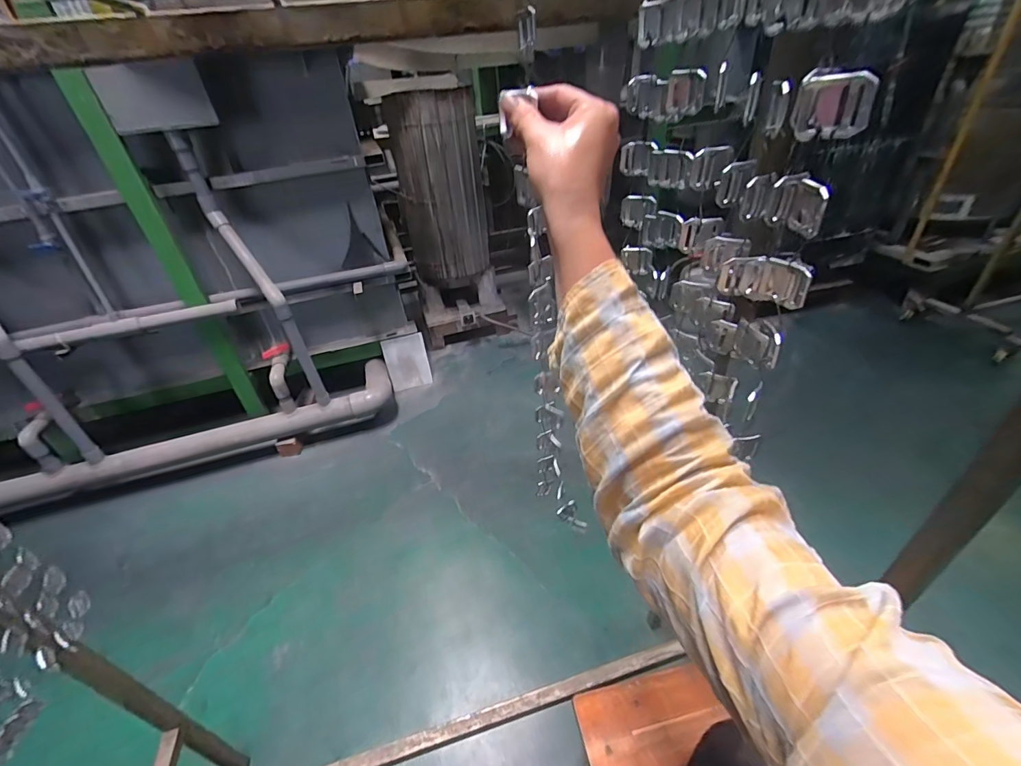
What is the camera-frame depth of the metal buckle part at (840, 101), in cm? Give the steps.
Opposite edges: (793, 106), (873, 106)
Real size across the view ≈ 4.5 cm
Size in pixels = 873 − 793 = 80 px
Focal length ≈ 430 px
Depth = focal length × real size / size in pixels = 430 × 4.5 / 80 = 24.2 cm
